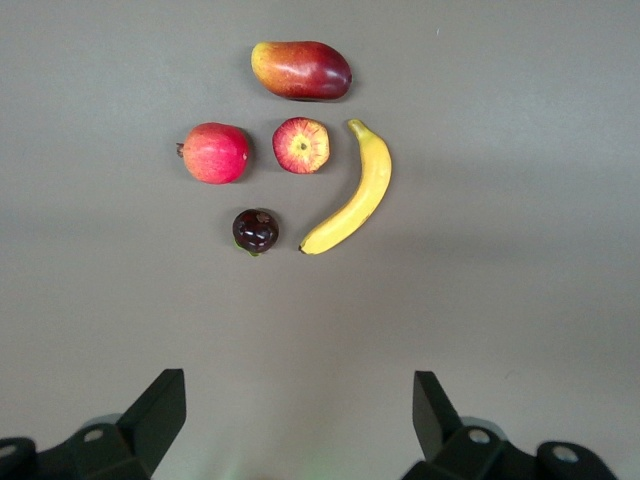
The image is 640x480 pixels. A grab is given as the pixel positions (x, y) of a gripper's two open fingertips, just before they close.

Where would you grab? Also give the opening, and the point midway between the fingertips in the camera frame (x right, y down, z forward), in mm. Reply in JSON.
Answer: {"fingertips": [[206, 117], [227, 188]], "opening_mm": 90, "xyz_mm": [-132, -114, 484]}

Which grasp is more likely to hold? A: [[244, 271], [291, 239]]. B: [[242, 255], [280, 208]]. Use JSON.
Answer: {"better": "B", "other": "slips"}

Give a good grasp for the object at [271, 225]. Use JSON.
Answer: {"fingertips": [[230, 213], [282, 243]]}

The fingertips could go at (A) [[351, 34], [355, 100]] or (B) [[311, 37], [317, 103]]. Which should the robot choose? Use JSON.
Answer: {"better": "B", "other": "slips"}

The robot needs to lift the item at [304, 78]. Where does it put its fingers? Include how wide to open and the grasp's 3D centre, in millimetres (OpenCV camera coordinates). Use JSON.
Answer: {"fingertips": [[302, 33], [303, 107]], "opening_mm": 84, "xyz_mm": [-25, -212, 473]}

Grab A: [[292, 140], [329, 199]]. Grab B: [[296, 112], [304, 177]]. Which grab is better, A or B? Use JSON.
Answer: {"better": "B", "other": "finger_hits_object"}

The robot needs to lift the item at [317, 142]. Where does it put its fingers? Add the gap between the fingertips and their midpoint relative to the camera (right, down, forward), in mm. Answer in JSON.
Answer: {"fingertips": [[274, 119], [327, 169]], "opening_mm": 90, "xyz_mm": [-27, -126, 490]}

